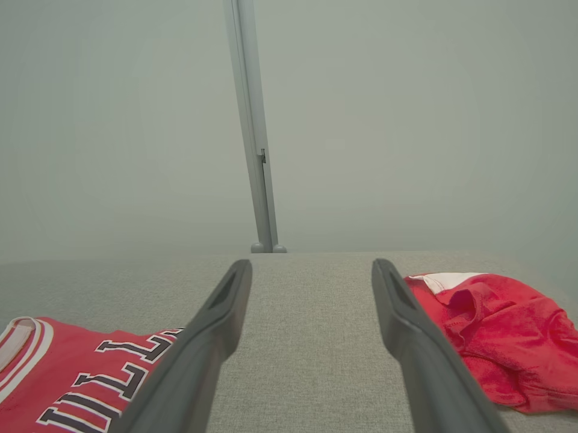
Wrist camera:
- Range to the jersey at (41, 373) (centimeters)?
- 25.6cm
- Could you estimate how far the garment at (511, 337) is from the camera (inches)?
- 9.9in
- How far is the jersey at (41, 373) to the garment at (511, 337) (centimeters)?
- 42.5cm
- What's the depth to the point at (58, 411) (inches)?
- 8.2in
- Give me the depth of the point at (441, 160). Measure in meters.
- 0.685m
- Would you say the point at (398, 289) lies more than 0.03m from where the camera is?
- yes
